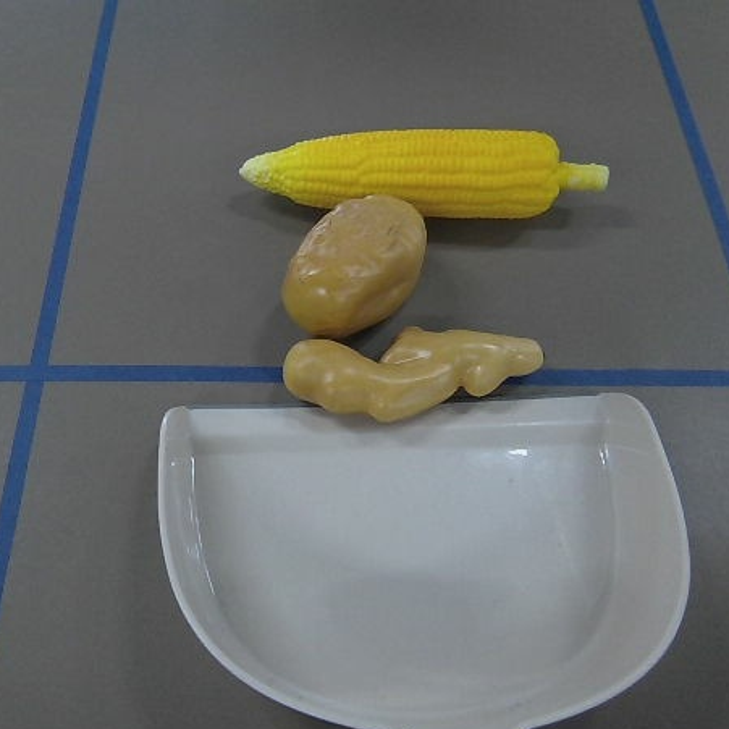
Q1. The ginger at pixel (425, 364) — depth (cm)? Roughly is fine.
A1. 38 centimetres.

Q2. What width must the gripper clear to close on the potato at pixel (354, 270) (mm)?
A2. 63 millimetres.

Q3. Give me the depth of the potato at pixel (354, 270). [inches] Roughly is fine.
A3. 15 inches.

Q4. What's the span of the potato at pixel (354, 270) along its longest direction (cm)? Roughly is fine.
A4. 9 centimetres.

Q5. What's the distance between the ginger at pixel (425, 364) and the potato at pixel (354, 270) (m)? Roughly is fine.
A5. 0.06 metres.

